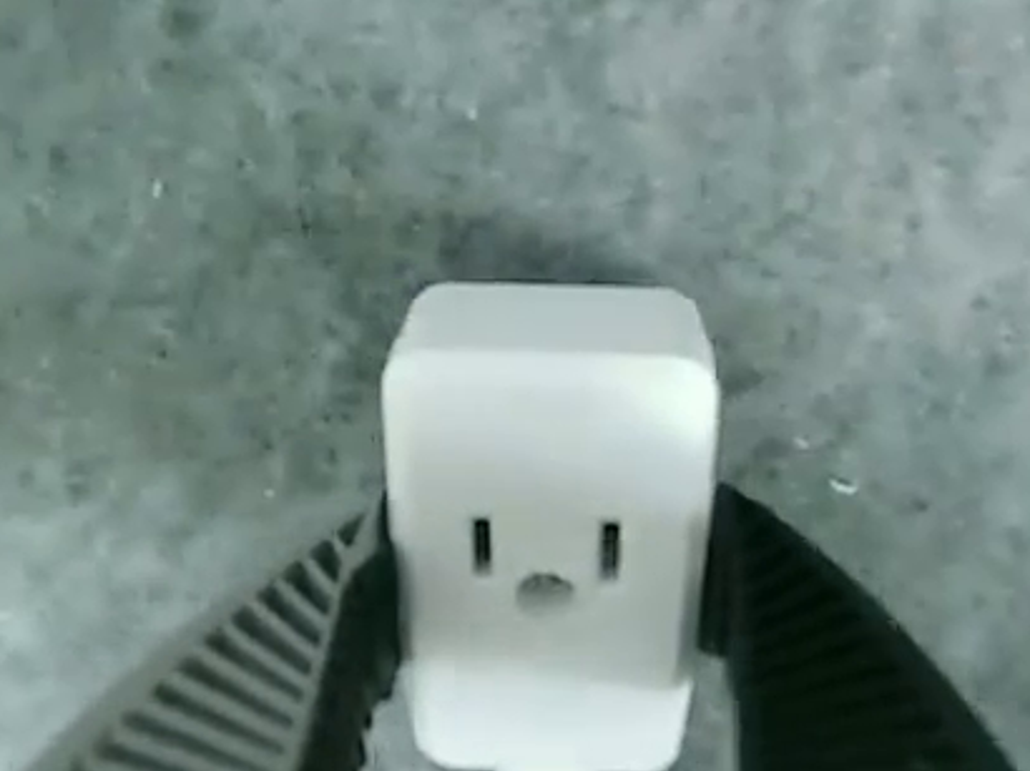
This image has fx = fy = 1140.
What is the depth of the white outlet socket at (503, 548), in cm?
10.3
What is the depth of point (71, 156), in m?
0.108
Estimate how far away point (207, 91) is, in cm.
10.6
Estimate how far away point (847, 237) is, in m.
0.112
